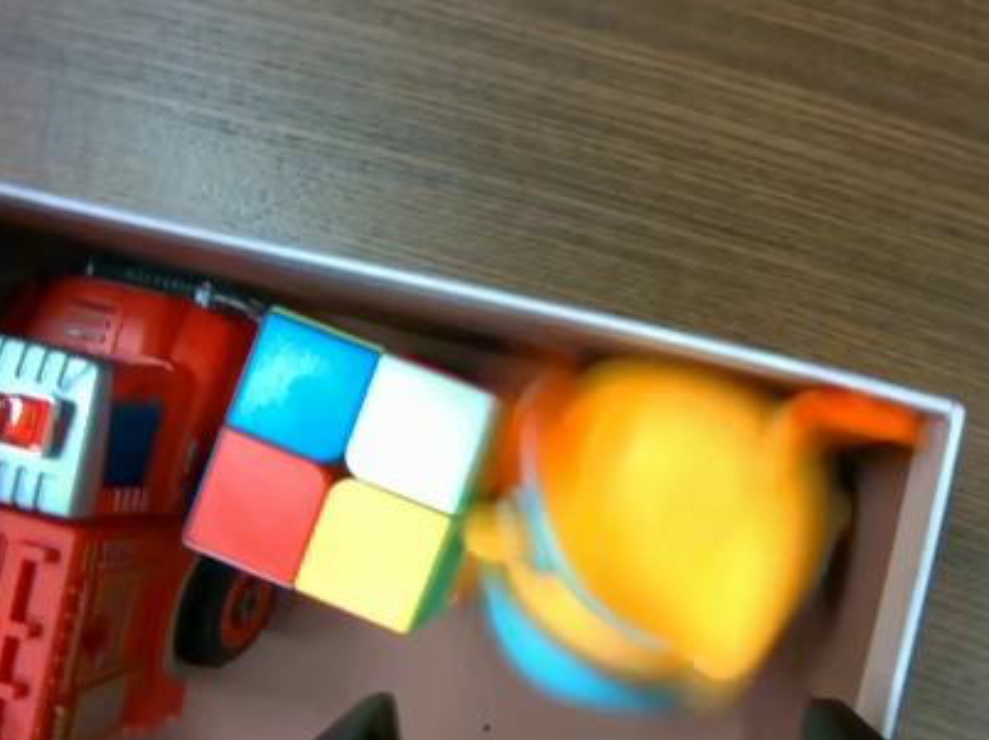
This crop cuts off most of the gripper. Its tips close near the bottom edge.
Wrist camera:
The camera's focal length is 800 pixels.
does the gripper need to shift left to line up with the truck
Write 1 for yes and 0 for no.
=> 1
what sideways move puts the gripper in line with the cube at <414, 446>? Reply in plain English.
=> 3.7 centimeters to the left to line up with the cube at <414, 446>.
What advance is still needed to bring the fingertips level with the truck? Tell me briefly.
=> Approx. 3.8 centimeters.
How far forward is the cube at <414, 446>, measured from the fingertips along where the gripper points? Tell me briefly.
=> About 6.5 centimeters along the axis.
